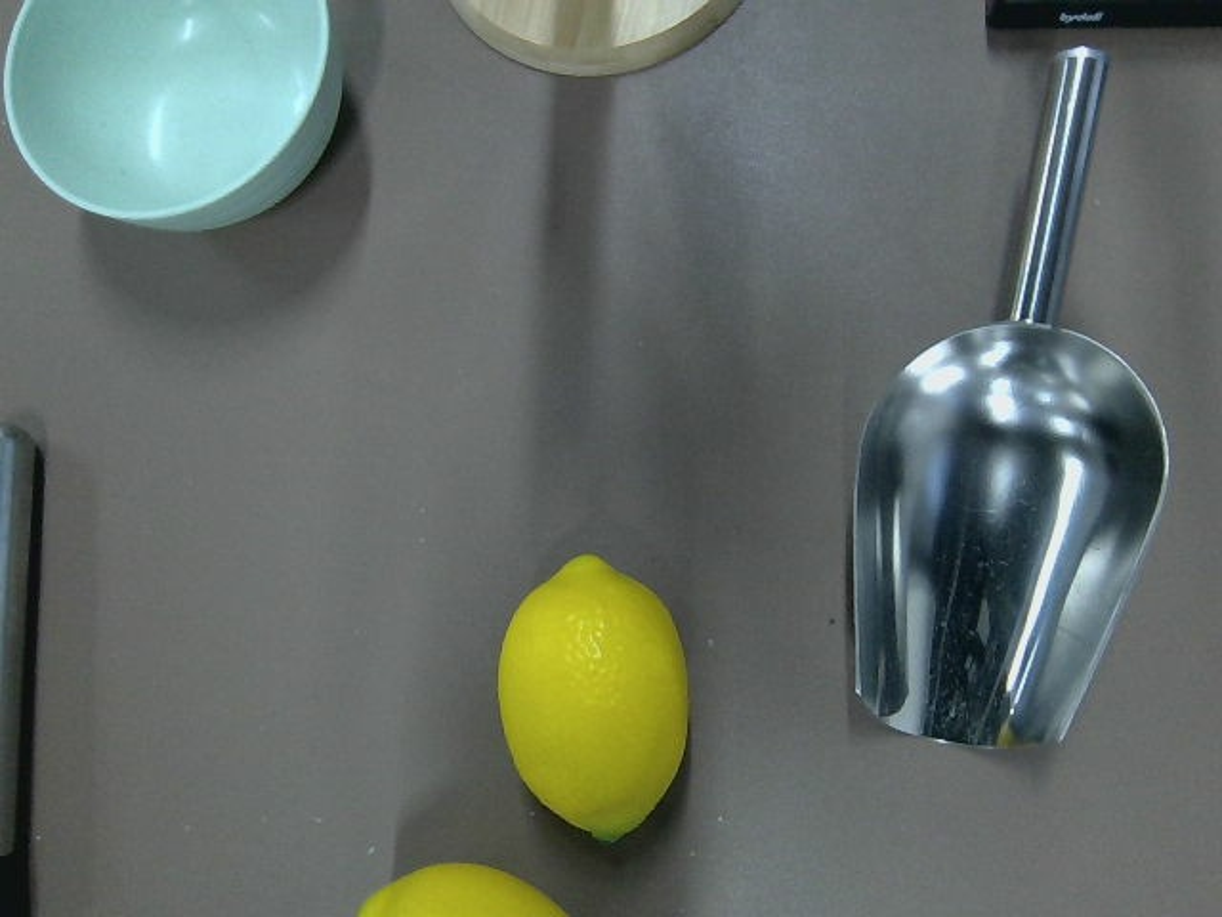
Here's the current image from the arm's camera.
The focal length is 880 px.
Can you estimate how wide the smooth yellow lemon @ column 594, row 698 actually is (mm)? About 71 millimeters across.
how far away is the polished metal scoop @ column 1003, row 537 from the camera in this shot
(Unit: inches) That's 11.9 inches.
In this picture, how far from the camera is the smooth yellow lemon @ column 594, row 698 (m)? The depth is 0.275 meters.
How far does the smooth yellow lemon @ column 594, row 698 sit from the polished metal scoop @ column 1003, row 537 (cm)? I get 15.0 centimeters.
